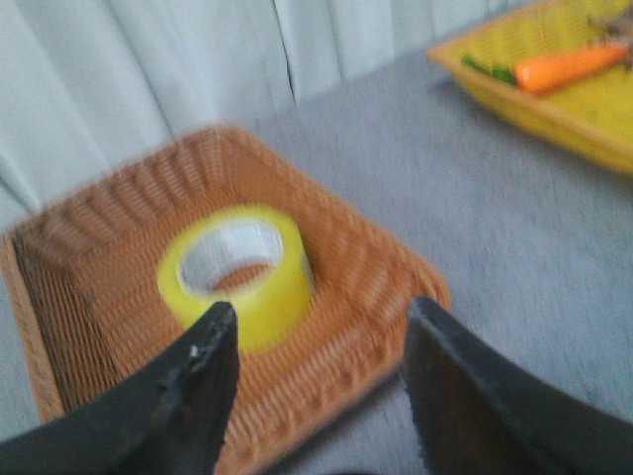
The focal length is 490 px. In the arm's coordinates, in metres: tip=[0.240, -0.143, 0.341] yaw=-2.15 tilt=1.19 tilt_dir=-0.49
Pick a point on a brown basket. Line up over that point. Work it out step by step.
Brown basket: pixel (93, 317)
Where the gripper would land: below the picture
Offset right in the picture ≈ -0.218 m
Offset up in the picture ≈ 0.175 m
Picture right, in the arm's axes = (cos(yaw), sin(yaw)) = (cos(-2.15), sin(-2.15)) = (-0.547, -0.837)
Picture up, in the arm's axes = (-sin(yaw), cos(yaw)) = (0.837, -0.547)
Move = offset right * picture right + offset up * picture up = -0.218 * (-0.547, -0.837) + 0.175 * (0.837, -0.547) = (0.266, 0.087) m
Goal = tip + move = (0.240, -0.143) + (0.266, 0.087) = (0.506, -0.056) m
Distance to move = sqrt(0.266^2 + 0.087^2) = 0.280 m
Already lined up (within 0.02 m)? 0.280 >= 0.02, so no
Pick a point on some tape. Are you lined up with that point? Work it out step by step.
Tape: pixel (240, 237)
Where the gripper would land: below the picture
Offset right in the picture ≈ -0.091 m
Offset up in the picture ≈ 0.215 m
Picture right, in the arm's axes = (cos(yaw), sin(yaw)) = (cos(-2.15), sin(-2.15)) = (-0.547, -0.837)
Picture up, in the arm's axes = (-sin(yaw), cos(yaw)) = (0.837, -0.547)
Move = offset right * picture right + offset up * picture up = -0.091 * (-0.547, -0.837) + 0.215 * (0.837, -0.547) = (0.230, -0.041) m
Goal = tip + move = (0.240, -0.143) + (0.230, -0.041) = (0.470, -0.184) m
Distance to move = sqrt(0.230^2 + (-0.041)^2) = 0.234 m
Lined up (within 0.02 m)? 0.234 >= 0.02, so no
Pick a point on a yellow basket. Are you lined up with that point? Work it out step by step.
Yellow basket: pixel (591, 134)
Where the gripper would land: below the picture
Offset right in the picture ≈ 0.193 m
Offset up in the picture ≈ 0.267 m
Picture right, in the arm's axes = (cos(yaw), sin(yaw)) = (cos(-2.15), sin(-2.15)) = (-0.547, -0.837)
Picture up, in the arm's axes = (-sin(yaw), cos(yaw)) = (0.837, -0.547)
Move = offset right * picture right + offset up * picture up = 0.193 * (-0.547, -0.837) + 0.267 * (0.837, -0.547) = (0.118, -0.308) m
Goal = tip + move = (0.240, -0.143) + (0.118, -0.308) = (0.358, -0.451) m
Distance to move = sqrt(0.118^2 + (-0.308)^2) = 0.330 m
Lined up (within 0.02 m)? 0.330 >= 0.02, so no
